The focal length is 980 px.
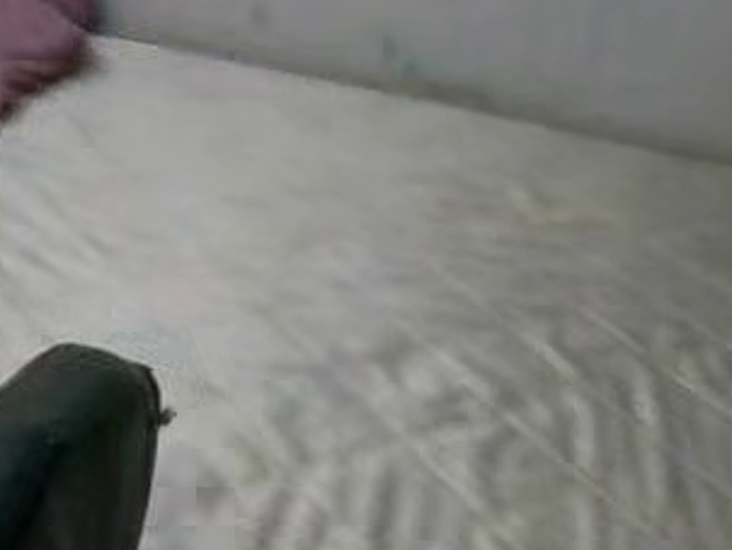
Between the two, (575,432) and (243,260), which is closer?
(575,432)

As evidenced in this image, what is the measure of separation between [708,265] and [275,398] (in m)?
0.54

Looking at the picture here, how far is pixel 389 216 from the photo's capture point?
105.2 centimetres

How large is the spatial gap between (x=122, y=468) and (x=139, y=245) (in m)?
0.86

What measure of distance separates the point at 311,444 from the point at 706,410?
34.5cm

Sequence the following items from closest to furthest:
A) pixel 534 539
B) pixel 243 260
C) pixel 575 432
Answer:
pixel 534 539, pixel 575 432, pixel 243 260

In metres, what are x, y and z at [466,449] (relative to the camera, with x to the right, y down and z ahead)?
(0.076, 0.132, 0.740)

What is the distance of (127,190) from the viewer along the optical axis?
1025mm

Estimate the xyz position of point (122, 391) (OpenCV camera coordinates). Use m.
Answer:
(-0.022, 0.011, 0.092)

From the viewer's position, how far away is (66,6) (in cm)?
131.5

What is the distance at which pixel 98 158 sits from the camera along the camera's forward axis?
107.6 cm

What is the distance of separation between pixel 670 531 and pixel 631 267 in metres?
0.39

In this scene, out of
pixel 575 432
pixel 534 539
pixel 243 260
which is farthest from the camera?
pixel 243 260

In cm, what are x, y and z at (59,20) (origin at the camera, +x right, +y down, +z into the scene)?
(-37.9, -31.4, 125.6)

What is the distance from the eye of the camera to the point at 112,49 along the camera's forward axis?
136.2 cm

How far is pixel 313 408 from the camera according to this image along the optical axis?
2.489ft

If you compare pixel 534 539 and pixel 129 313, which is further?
pixel 129 313

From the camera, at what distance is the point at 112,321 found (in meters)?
0.82

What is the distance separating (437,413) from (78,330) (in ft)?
0.97

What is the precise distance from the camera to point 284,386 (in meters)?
0.78

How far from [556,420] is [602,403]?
5.3 centimetres

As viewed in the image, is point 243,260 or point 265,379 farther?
point 243,260

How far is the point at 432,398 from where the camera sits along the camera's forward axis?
792 millimetres
